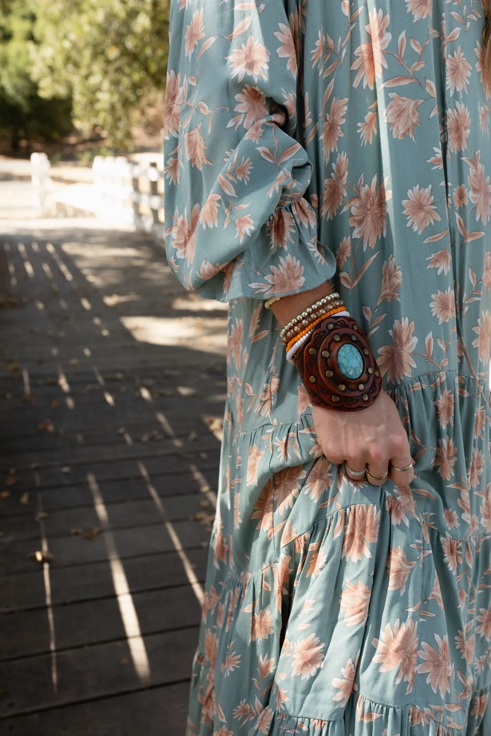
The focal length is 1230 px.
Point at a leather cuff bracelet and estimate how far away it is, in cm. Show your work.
Position in the image: (338, 366)
Opposite edges: (322, 322), (356, 411)
Size in pixels = √((356 - 322)² + (411 - 322)²) = 95 px
Real size ≈ 7.6 cm
Depth = focal length × real size / size in pixels = 1230 × 7.6 / 95 = 98.4 cm
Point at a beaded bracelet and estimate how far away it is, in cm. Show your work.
Position in the image: (309, 319)
Opposite edges: (282, 338), (341, 299)
Size in pixels = √((341 - 282)² + (338 - 299)²) = 71 px
Real size ≈ 5.7 cm
Depth = focal length × real size / size in pixels = 1230 × 5.7 / 71 = 98.7 cm
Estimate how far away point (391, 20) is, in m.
0.989
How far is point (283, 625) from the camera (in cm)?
104.5
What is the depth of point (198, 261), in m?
0.999
